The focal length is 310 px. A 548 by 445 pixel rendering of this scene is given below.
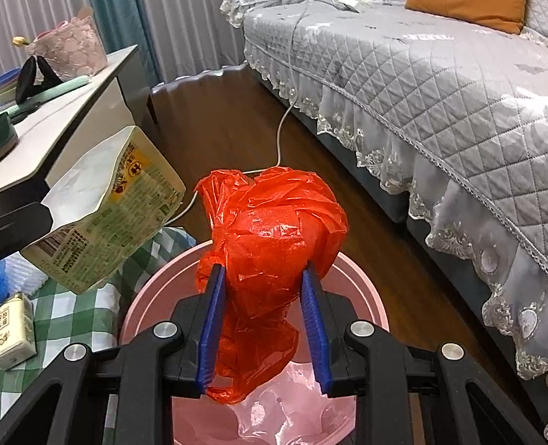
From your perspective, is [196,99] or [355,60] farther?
[196,99]

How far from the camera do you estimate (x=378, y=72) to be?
45.8 cm

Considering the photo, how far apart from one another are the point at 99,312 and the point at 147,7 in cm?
201.5

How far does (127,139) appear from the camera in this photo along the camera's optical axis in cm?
13.1

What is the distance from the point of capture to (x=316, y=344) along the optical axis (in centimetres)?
8.0

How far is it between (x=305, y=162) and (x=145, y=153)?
0.793 m

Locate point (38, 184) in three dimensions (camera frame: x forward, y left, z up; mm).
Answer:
(274, 271, 38)

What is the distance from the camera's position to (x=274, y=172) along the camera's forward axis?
0.496 feet

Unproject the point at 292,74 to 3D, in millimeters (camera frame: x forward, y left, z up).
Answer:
(871, -61, 461)

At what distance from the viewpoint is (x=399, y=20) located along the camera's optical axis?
619mm

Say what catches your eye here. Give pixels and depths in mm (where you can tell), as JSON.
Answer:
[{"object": "pink bin", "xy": [355, 286], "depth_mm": 287}, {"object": "green wrapper", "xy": [103, 216]}, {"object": "red plastic bag", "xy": [271, 231], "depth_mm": 119}]

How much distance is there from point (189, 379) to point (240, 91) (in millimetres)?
1628

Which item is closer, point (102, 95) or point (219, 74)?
point (102, 95)

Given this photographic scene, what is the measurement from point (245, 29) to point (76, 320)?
1474 mm

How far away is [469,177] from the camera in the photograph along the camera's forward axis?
339mm

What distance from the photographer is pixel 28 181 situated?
262mm

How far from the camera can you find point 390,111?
46.6 cm

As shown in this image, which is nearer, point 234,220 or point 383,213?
point 234,220
